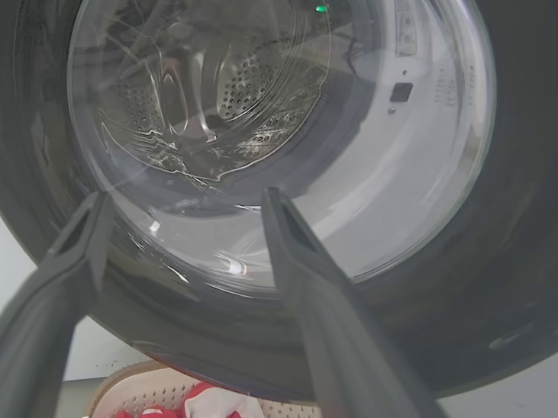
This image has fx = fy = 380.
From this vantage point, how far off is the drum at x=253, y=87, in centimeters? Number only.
42.1
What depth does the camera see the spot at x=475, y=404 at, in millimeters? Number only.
716
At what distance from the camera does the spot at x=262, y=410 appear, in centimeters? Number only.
52.0
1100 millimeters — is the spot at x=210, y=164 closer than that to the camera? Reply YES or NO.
YES
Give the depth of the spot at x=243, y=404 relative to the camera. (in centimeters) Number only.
50.8
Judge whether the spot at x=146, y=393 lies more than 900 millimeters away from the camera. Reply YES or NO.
NO
